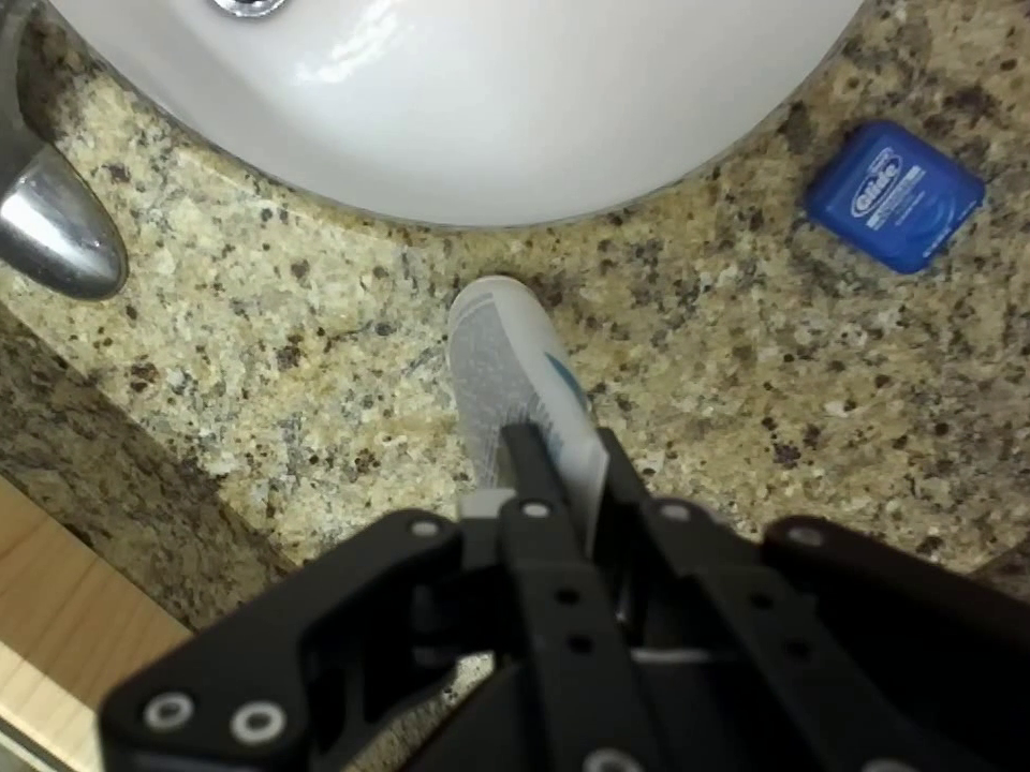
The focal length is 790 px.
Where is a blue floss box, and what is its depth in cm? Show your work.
Pixel: (894, 196)
Edges: (835, 158), (950, 233)
Apparent size = sqrt((950 - 835)**2 + (233 - 158)**2) = 137 px
Real size ~ 5.0 cm
Depth = focal length * real size / apparent size = 790 * 5.0 / 137 = 28.8 cm
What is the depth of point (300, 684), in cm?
8.9
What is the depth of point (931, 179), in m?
0.281
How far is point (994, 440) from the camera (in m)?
0.337
